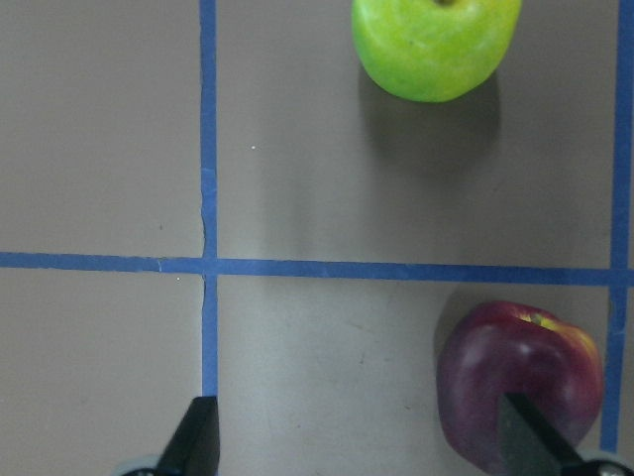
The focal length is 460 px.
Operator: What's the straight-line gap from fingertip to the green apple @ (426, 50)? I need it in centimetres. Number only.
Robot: 15.1
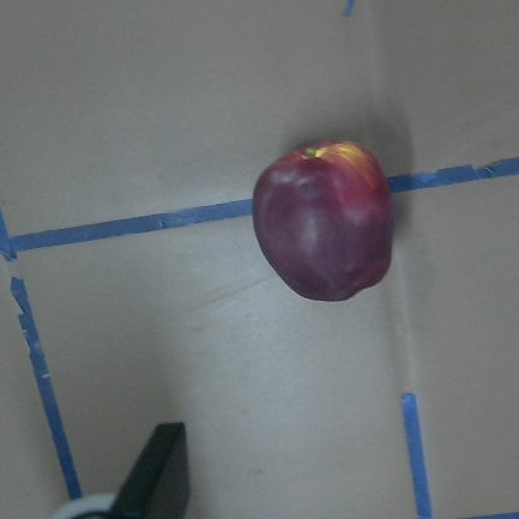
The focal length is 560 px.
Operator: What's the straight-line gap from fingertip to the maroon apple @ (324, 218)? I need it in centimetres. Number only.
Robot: 13.1
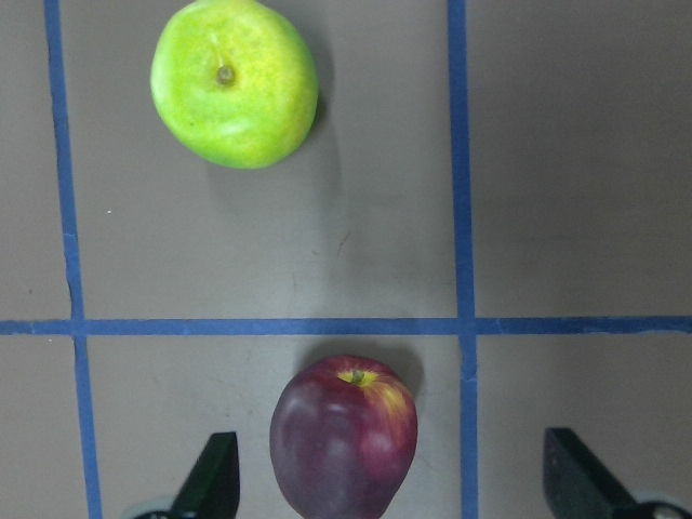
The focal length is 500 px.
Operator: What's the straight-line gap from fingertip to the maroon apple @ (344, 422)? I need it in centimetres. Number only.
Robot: 8.1
